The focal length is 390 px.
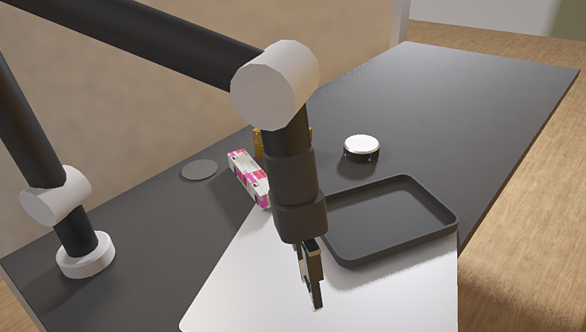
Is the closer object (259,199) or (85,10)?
(85,10)

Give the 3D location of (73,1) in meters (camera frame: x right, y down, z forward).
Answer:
(-0.218, -0.163, 0.387)

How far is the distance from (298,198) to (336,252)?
0.892ft

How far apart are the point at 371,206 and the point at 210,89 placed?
55.7 cm

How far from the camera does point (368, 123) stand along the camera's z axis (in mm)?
1076

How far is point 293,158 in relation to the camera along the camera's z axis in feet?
1.313

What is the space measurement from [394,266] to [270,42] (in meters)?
0.788

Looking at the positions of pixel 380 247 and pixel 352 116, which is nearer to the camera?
pixel 380 247

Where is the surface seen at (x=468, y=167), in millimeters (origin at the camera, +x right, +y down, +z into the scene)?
(398, 2, 881)

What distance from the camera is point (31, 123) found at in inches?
21.63

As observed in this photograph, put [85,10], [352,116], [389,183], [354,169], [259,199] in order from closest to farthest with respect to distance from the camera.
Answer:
1. [85,10]
2. [259,199]
3. [389,183]
4. [354,169]
5. [352,116]

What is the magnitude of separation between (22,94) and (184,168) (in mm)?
421

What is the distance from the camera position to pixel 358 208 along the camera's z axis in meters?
0.776

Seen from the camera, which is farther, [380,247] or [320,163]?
[320,163]

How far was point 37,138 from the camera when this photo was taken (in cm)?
55.9

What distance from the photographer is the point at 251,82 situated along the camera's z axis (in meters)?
0.359

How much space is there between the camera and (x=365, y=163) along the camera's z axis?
0.909 m

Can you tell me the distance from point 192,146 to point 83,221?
46.4cm

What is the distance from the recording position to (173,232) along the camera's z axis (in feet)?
2.473

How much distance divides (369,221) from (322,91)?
637 millimetres

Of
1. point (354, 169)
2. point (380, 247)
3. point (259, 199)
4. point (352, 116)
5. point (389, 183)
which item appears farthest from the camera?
point (352, 116)

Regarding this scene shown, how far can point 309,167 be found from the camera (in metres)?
0.413

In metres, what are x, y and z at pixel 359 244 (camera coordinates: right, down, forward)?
(0.119, 0.140, 0.696)
